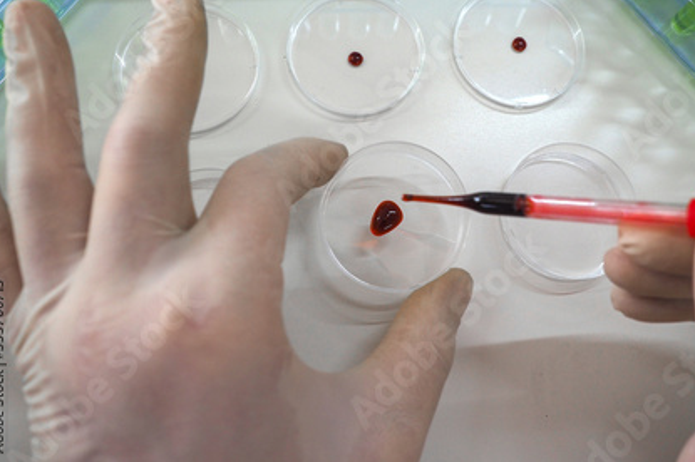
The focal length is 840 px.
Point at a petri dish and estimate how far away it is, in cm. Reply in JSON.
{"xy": [401, 245], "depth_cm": 30.4}
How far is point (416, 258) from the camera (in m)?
0.303
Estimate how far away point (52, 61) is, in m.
0.242
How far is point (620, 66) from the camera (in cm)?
33.4
